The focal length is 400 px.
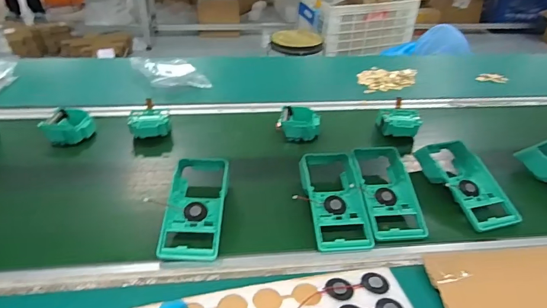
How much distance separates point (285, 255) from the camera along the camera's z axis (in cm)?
56.7

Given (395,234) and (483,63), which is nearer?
(395,234)

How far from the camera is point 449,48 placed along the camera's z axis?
60.40 inches

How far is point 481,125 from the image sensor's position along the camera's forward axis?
1.69 meters

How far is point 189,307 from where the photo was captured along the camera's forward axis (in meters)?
0.47

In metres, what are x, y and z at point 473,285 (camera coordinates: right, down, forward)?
(0.362, 0.237, 0.729)

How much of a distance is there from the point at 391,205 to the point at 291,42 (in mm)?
1824

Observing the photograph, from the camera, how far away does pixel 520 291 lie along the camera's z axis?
66.7 centimetres

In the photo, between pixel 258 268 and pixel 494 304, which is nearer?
pixel 258 268

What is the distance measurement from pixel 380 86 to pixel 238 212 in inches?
22.89

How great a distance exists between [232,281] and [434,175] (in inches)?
15.23

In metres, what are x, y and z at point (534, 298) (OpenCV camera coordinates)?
(0.417, 0.231, 0.646)

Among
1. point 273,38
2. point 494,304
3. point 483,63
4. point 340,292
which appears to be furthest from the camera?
point 273,38

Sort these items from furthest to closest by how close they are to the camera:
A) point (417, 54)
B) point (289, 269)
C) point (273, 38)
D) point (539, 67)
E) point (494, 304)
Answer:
point (273, 38) → point (417, 54) → point (539, 67) → point (494, 304) → point (289, 269)

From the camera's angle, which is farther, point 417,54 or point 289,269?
point 417,54

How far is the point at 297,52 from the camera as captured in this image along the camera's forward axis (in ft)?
7.53

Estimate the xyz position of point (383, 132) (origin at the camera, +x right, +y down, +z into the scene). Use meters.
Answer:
(0.230, -0.044, 0.840)

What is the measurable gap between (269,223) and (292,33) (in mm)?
1917

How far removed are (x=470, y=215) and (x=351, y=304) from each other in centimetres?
27.4

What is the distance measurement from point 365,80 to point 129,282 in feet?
2.65

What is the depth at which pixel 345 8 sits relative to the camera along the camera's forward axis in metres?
2.64

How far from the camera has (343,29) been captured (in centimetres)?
273.7

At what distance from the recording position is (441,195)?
0.71 metres
